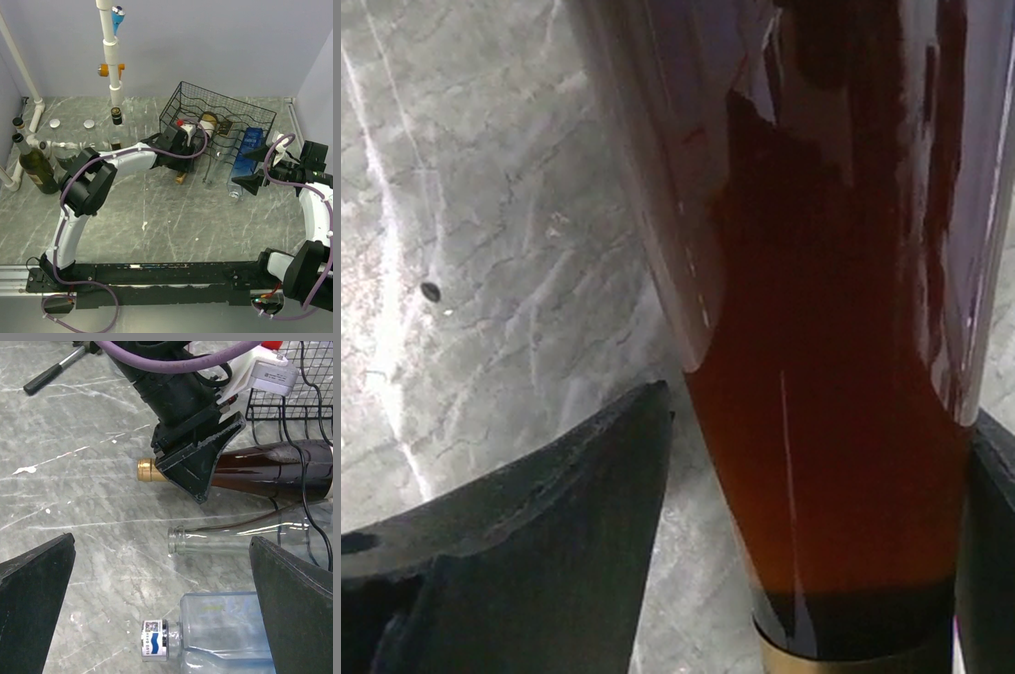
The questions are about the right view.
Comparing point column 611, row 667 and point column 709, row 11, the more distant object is point column 611, row 667.
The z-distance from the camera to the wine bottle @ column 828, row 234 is 84 millimetres.
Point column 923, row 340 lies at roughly 91 millimetres from the camera.
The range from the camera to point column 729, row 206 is 86 millimetres.
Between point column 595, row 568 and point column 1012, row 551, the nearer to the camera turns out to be point column 1012, row 551.
